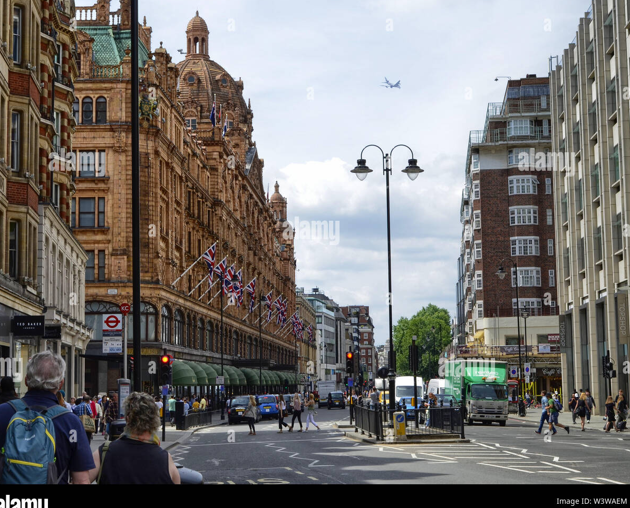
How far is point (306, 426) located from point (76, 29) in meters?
32.6

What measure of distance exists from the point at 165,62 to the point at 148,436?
6042 centimetres

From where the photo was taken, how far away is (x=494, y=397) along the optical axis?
46.5 m

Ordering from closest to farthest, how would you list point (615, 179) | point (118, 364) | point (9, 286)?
point (9, 286), point (615, 179), point (118, 364)

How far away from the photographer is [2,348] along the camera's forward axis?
26767 millimetres

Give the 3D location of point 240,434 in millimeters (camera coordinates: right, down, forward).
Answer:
(-3219, 7761, 38566)

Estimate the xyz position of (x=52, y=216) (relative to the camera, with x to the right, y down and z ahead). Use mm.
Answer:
(-10205, -1447, 34927)

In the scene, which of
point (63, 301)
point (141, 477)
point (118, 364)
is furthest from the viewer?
point (118, 364)

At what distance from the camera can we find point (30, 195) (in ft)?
101

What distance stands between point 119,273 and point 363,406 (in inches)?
1116

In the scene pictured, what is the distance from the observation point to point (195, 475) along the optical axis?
7.21 metres

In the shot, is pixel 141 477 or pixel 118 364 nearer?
pixel 141 477

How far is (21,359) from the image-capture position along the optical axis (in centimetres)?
3006

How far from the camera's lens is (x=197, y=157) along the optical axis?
7535 cm

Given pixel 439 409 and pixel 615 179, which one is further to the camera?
pixel 615 179

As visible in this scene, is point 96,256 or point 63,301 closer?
point 63,301

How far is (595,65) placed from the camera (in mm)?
53219

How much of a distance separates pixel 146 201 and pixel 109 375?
11.9m

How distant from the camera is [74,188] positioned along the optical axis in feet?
149

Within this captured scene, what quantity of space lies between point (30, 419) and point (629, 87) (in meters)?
44.7

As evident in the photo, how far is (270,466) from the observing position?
67.2ft

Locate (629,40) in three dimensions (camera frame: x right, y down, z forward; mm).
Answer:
(16074, -10910, 46028)

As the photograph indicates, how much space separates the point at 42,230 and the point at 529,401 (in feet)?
181
